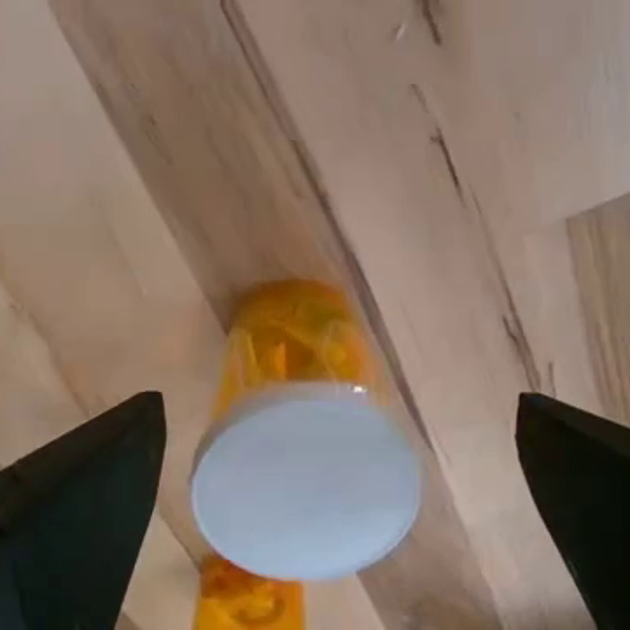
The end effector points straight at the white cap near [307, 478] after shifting one centimetre left and one centimetre down.
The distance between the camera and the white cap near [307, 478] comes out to eleven centimetres.
